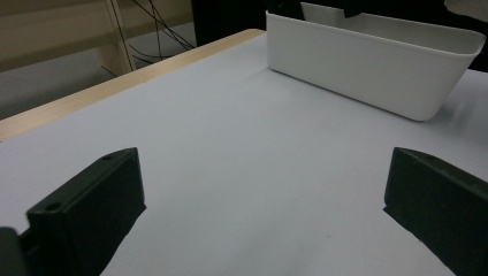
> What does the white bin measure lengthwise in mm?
259
